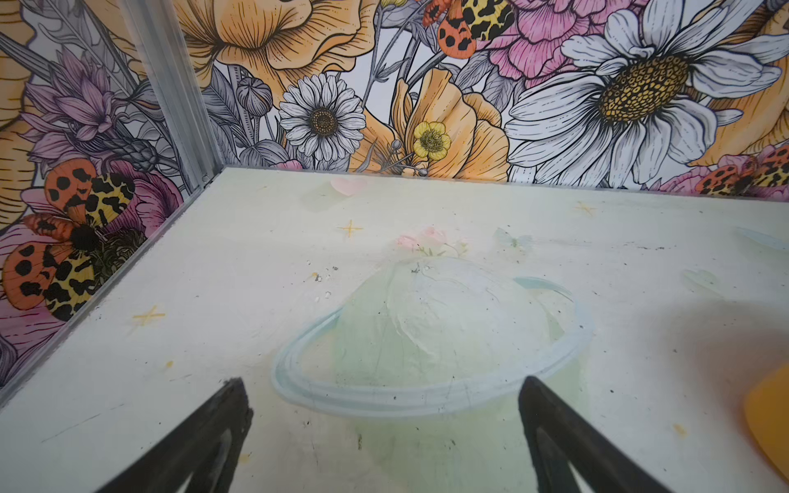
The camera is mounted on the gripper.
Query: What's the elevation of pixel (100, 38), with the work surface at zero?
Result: Its height is 6.3 inches.
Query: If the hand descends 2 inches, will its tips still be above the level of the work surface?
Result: Yes.
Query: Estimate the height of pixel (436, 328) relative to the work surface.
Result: Its height is 0.0 inches.
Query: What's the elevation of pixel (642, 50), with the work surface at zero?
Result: It's 6.7 inches up.
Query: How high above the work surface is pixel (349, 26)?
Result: It's 6.9 inches up.
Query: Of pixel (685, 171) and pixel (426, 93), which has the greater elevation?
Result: It's pixel (426, 93).
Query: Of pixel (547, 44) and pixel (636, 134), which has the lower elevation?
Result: It's pixel (636, 134).
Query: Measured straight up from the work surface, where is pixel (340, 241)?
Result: It's 0.0 inches up.
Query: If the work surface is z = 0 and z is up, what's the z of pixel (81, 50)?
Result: It's 6.0 inches up.
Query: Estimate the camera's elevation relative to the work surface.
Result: It's 8.1 inches up.
